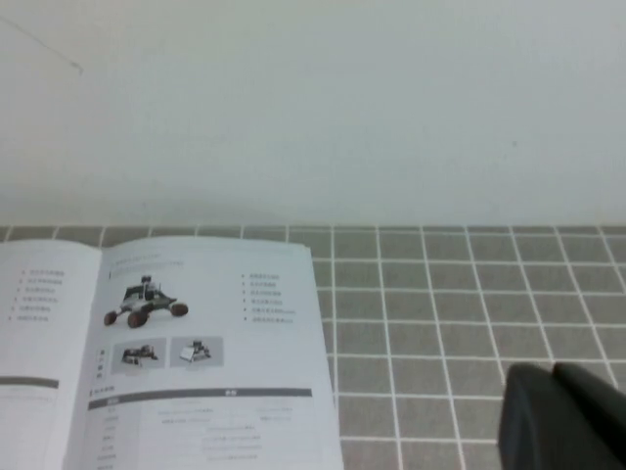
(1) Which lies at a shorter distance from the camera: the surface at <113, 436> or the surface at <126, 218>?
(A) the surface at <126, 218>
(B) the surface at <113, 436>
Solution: B
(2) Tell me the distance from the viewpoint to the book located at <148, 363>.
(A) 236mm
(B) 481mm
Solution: B
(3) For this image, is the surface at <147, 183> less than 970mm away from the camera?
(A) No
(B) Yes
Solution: B
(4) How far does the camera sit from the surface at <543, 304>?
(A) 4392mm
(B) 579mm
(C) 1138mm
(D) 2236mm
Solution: B
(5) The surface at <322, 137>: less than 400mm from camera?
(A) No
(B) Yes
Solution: A
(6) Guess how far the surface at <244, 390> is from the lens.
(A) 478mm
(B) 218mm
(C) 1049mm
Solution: A
